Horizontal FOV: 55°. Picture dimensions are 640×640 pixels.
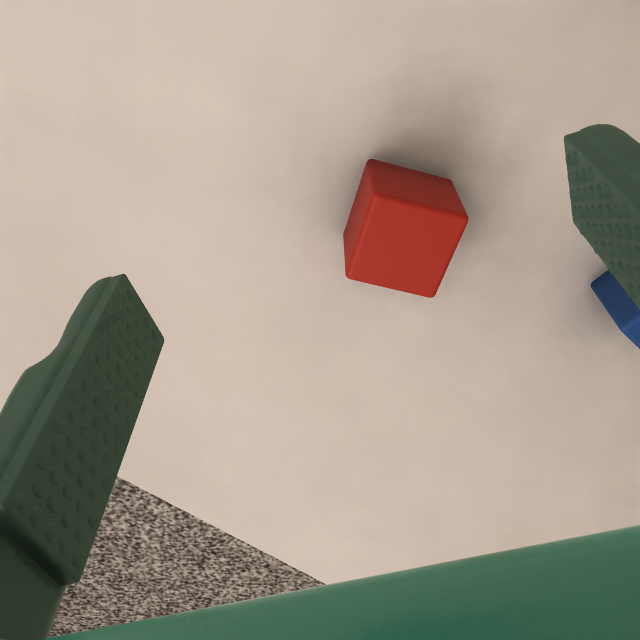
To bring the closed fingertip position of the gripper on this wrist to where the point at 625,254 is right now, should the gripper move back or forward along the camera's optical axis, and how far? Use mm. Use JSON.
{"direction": "back", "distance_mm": 37}

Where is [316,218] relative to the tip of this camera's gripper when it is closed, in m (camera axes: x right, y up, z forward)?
(-0.007, 0.023, 0.094)

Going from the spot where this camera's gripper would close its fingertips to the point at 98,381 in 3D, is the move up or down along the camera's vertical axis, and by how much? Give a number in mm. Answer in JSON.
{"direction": "down", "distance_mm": 30}

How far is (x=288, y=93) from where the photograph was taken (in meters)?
0.21

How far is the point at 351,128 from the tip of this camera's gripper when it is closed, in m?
0.09

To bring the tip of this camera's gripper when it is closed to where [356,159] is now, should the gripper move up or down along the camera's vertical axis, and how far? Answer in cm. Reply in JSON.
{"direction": "up", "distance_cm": 4.2}

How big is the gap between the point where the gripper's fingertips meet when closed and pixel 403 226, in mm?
64

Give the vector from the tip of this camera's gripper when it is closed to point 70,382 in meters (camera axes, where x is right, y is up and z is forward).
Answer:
(-0.053, -0.029, -0.029)

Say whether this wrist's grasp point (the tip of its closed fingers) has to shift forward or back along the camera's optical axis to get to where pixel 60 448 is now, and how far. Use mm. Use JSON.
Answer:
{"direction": "back", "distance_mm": 38}

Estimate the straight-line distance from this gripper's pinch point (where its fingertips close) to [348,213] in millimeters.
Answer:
96

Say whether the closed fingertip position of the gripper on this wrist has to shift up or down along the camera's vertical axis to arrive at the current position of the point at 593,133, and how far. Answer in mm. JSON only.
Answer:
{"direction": "up", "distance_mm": 21}

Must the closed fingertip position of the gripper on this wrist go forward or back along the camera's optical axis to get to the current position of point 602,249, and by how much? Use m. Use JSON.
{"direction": "back", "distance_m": 0.024}

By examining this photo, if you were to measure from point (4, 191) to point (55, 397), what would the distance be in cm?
15.4

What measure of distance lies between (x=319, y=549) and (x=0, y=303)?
0.22m

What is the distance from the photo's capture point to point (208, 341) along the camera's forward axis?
274 millimetres

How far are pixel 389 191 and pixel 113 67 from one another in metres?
0.10

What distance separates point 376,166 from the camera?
218 mm

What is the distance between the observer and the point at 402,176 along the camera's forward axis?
0.710 feet

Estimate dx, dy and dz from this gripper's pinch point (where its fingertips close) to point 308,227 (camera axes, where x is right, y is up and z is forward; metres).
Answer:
(-0.010, 0.020, 0.096)

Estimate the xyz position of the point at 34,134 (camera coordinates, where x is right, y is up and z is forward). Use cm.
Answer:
(-10.3, 6.7, 22.0)
